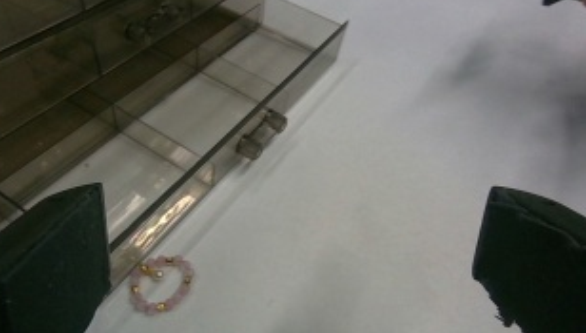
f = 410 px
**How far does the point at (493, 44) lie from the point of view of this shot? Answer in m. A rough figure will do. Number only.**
0.35

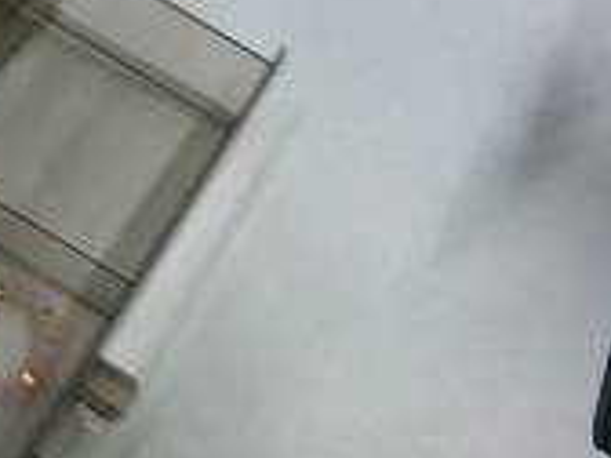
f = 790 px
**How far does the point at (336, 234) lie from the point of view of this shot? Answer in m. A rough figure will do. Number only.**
0.22

